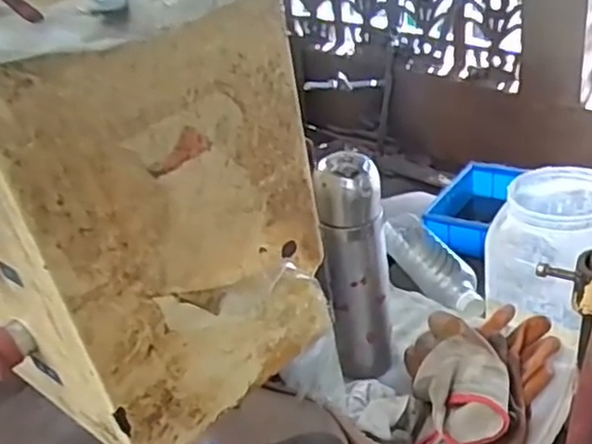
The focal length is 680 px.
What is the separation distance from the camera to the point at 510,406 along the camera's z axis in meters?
0.583

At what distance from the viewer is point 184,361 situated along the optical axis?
485mm

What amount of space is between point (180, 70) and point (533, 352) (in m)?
0.419

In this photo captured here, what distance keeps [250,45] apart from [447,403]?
341 millimetres

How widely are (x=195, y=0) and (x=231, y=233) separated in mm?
150

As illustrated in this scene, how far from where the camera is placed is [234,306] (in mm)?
499

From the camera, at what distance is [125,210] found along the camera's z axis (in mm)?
426

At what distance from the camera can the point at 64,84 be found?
1.265ft

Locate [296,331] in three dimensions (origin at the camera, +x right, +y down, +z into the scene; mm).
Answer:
(2, 92, 563)

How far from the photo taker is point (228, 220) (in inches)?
18.84

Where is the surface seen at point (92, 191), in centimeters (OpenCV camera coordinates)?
(-11.1, -1.5, 41.1)

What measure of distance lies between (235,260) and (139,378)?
101 millimetres

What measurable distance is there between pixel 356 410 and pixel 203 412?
0.525ft

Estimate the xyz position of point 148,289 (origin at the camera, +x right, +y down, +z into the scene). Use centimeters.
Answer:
(-9.1, 4.5, 45.0)

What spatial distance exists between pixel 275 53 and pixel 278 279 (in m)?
0.162

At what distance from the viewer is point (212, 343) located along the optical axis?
1.621ft

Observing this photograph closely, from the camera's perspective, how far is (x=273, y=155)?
493mm

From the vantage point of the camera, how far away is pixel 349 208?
0.630 metres
